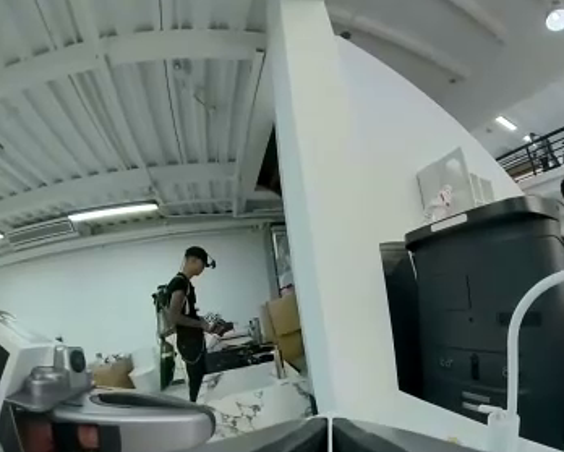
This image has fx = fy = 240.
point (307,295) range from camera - 76.9 cm
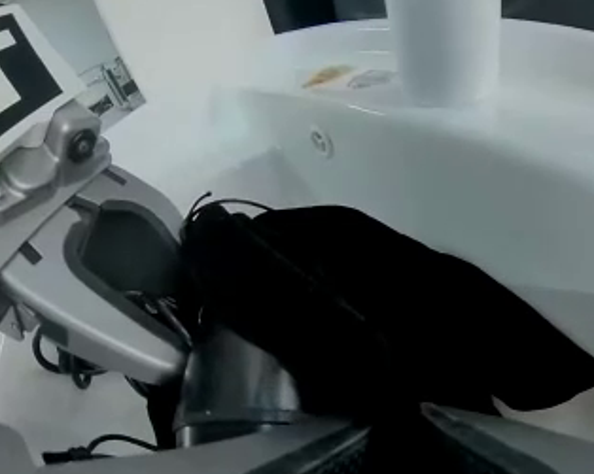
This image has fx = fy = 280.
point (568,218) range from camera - 7.3 cm
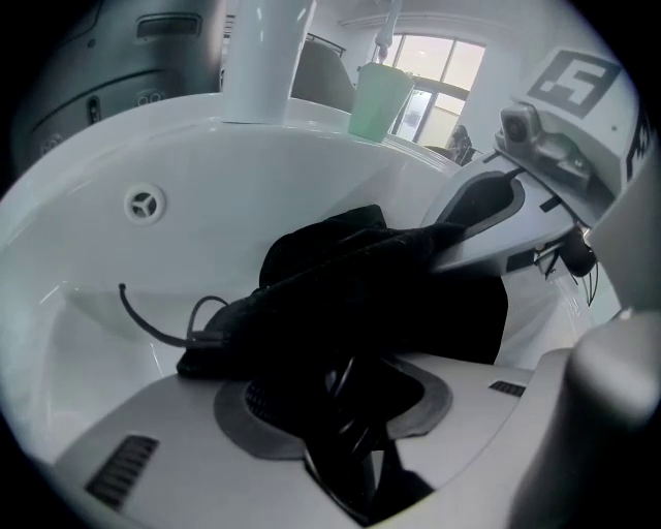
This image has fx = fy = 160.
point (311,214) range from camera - 15.9 cm
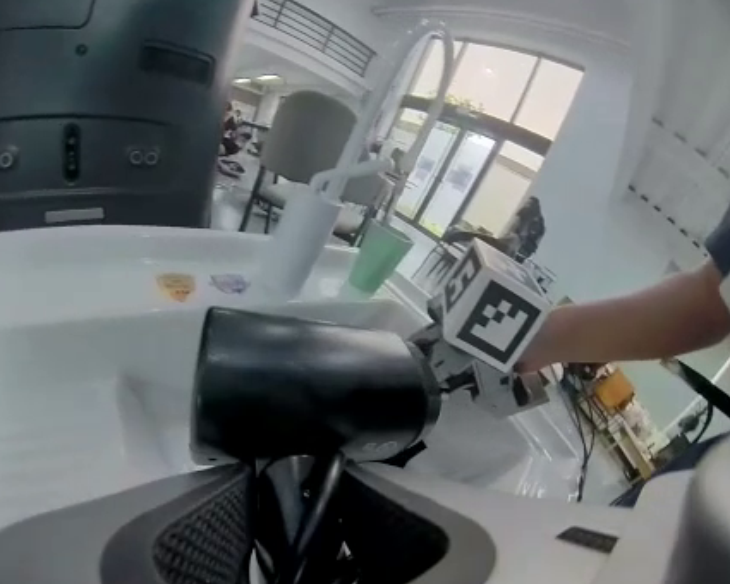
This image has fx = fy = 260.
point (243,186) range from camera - 271.0 cm
